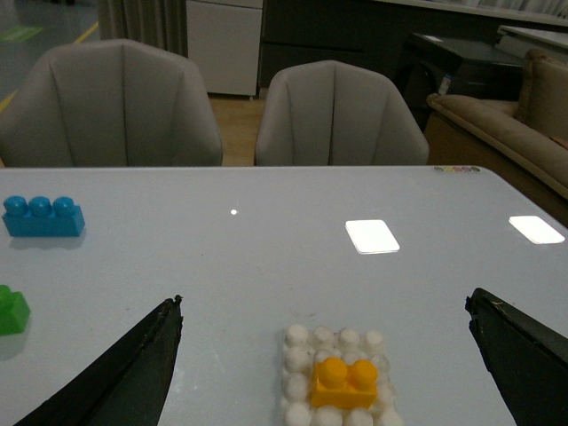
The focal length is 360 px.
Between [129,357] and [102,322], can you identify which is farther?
[102,322]

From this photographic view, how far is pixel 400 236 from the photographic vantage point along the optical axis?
25.88 inches

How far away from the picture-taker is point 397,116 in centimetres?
97.9

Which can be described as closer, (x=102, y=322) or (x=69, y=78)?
(x=102, y=322)

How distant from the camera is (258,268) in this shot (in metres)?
0.545

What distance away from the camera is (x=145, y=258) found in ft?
1.739

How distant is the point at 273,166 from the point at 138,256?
0.448m

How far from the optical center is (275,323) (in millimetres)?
466

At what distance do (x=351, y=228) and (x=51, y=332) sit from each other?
1.586ft

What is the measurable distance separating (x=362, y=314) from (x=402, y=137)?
0.634m

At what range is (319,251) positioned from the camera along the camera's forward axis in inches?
23.37

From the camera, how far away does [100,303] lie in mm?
455

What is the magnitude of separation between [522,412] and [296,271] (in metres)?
0.470

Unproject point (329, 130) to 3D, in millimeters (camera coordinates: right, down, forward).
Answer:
(127, -245, 992)

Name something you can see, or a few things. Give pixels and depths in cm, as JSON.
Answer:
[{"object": "green brick", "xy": [11, 311], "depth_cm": 38.7}, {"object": "blue brick", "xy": [43, 217], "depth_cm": 51.1}]

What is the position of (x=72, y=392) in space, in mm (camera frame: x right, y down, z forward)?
(-40, 33, 66)

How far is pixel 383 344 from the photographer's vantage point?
0.435 meters
